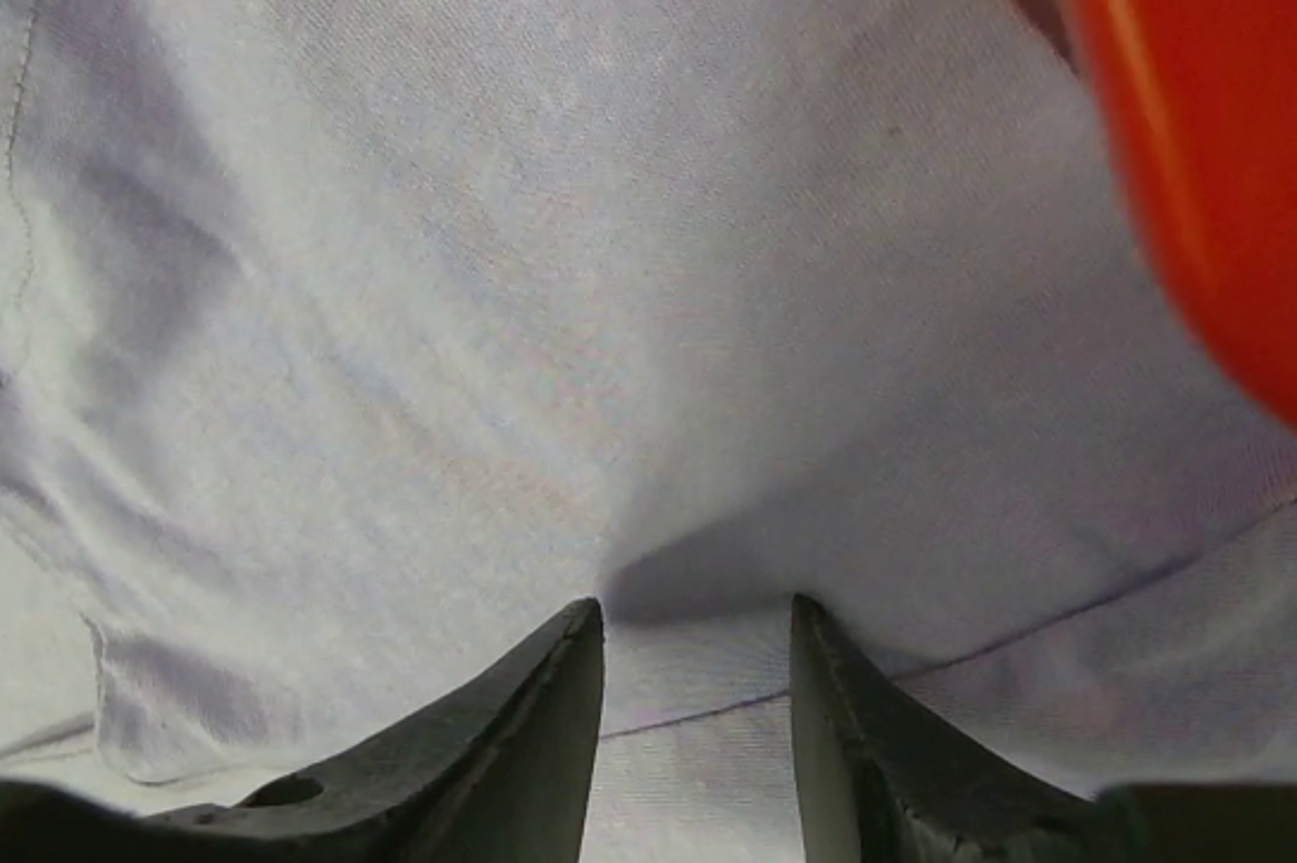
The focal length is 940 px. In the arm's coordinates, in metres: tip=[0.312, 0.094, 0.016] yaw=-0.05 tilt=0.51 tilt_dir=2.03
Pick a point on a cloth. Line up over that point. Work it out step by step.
Cloth: pixel (418, 294)
Where the gripper would land: (704, 609)
Gap right in the image ≈ -0.044 m
Gap up in the image ≈ 0.049 m
Image right, in the arm's axes = (cos(yaw), sin(yaw)) = (cos(-0.05), sin(-0.05)) = (0.999, -0.050)
Image up, in the arm's axes = (-sin(yaw), cos(yaw)) = (0.050, 0.999)
Move = gap right * image right + gap up * image up = -0.044 * (0.999, -0.050) + 0.049 * (0.050, 0.999) = (-0.042, 0.051) m
Target = tip + move = (0.312, 0.094) + (-0.042, 0.051) = (0.270, 0.145) m
Length of the move = sqrt((-0.042)^2 + 0.051^2) = 0.066 m
Lined up before moving (within 0.02 m)? 0.066 >= 0.02, so no
